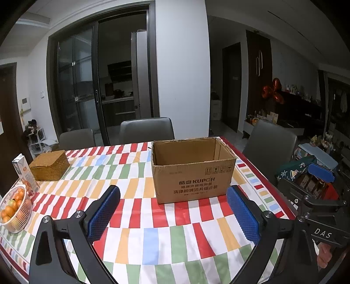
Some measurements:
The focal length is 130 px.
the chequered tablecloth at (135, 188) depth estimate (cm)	46.6
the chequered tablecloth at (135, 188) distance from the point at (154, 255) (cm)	26.2
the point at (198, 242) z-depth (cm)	27.7
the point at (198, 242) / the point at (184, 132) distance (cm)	142.9
